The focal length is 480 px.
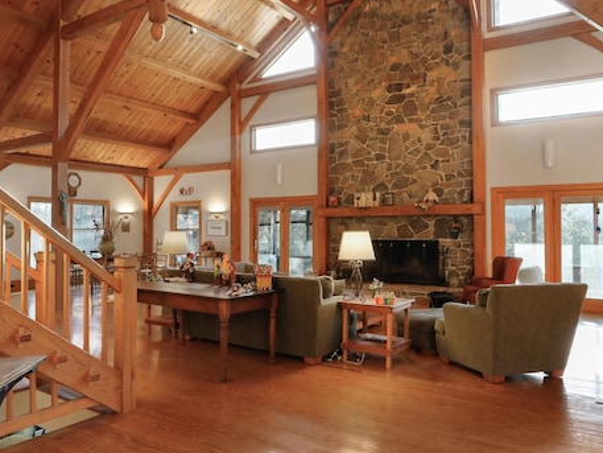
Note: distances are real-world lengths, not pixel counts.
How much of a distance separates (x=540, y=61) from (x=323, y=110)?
367cm

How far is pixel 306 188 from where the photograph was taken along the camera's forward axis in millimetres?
9649

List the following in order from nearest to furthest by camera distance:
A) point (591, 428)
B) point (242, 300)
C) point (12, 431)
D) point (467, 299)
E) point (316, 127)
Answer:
point (12, 431) < point (591, 428) < point (242, 300) < point (467, 299) < point (316, 127)

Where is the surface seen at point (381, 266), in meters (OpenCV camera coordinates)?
(1.43, 0.71, 8.77)

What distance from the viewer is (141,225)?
1184cm

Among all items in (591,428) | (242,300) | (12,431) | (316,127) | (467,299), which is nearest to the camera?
(12,431)

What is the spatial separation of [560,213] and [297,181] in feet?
15.1

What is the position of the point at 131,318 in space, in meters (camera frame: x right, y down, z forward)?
(-1.18, 0.64, 3.29)

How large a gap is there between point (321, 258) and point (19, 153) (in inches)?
250

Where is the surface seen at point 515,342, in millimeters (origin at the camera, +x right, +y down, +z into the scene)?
(1740, 948, 4066)

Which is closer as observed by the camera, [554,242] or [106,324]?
[106,324]

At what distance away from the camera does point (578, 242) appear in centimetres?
750

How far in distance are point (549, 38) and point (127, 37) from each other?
6255 mm

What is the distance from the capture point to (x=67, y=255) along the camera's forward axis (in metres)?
3.05

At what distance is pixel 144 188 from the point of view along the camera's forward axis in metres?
11.9

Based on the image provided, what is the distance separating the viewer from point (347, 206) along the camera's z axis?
360 inches

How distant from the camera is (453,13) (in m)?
8.19

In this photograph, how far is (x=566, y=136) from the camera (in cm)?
747

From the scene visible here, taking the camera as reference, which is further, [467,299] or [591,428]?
[467,299]

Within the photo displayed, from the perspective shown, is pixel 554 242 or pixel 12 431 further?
pixel 554 242

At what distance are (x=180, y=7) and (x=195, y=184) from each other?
13.3ft

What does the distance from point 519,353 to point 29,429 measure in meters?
3.75

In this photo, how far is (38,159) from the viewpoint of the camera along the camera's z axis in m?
9.66
